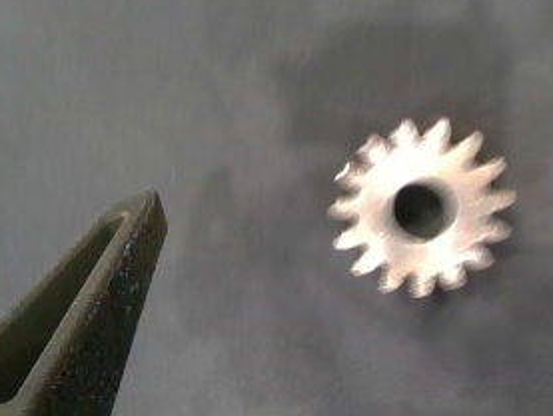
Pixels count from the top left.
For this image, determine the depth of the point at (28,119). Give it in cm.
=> 19.0 cm
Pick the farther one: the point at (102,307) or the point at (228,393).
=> the point at (228,393)
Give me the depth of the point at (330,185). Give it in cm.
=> 18.1 cm
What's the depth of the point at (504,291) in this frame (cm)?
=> 18.0 cm
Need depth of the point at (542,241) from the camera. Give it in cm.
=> 17.5 cm
